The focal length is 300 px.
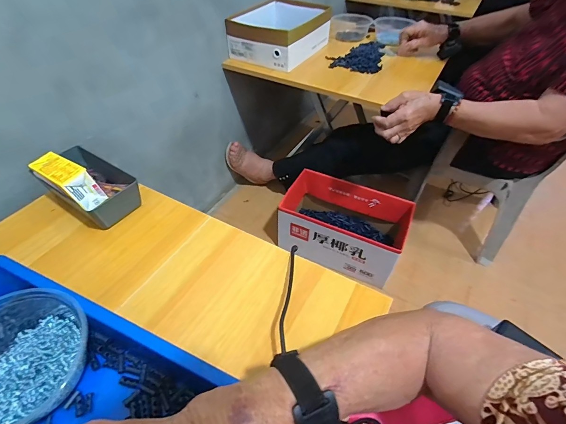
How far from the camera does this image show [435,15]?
1398mm

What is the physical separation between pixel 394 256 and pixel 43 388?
2.500ft

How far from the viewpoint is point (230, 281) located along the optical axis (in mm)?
422

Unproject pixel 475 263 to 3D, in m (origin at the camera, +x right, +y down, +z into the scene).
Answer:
(0.642, 0.173, 1.018)

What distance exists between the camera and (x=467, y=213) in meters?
1.191

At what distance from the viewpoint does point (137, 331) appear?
0.979 feet

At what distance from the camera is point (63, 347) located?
321 millimetres

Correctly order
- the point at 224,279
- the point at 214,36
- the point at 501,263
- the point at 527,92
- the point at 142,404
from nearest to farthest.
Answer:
the point at 142,404
the point at 224,279
the point at 527,92
the point at 214,36
the point at 501,263

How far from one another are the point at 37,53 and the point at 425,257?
1.125 metres

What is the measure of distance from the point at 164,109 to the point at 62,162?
38.3cm

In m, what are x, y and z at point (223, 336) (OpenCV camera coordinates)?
(-0.072, 0.151, 0.365)

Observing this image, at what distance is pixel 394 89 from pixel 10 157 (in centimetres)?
96.6

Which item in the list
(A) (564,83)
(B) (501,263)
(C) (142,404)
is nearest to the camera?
(C) (142,404)

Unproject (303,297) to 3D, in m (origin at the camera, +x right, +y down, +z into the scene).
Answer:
(0.026, 0.107, 0.381)

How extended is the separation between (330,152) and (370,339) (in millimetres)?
864

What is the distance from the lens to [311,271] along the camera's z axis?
0.405 meters

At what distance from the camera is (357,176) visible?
1.063 metres

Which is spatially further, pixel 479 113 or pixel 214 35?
pixel 214 35

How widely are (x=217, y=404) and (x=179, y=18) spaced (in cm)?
82.2

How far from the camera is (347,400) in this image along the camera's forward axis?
232mm

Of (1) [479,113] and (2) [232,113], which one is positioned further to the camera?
(2) [232,113]

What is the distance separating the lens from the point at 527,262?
1023 millimetres

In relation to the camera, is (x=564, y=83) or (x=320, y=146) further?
(x=320, y=146)
